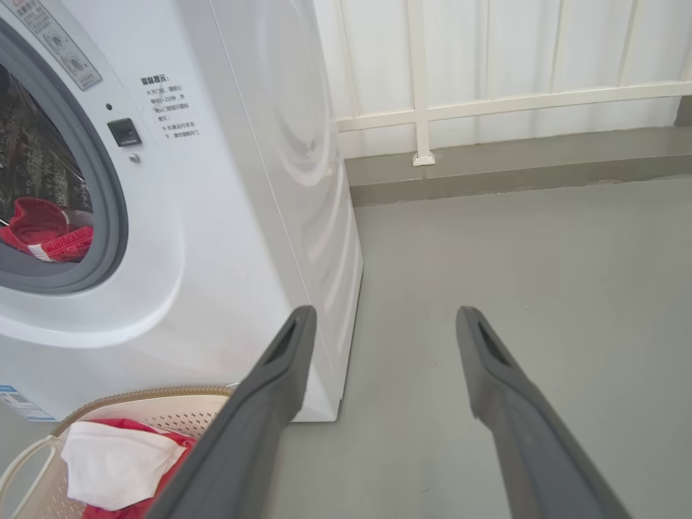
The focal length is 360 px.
Input: Depth estimate for the surface at column 451, row 34, please.
1: 44.1cm
2: 94.5cm
Output: 2
Input: Between the surface at column 11, row 115 and the surface at column 541, row 39, which is nearer the lens?
1: the surface at column 541, row 39
2: the surface at column 11, row 115
Output: 2
Input: the surface at column 532, row 96 further than 200cm from cam
1: No
2: Yes
Output: 1
Input: How much distance separates the camera from the surface at column 198, row 185?
1: 64.9cm
2: 31.4cm
3: 134.5cm
Output: 2
Input: the camera and the surface at column 151, row 174 less than 70cm apart?
1: Yes
2: No
Output: 1
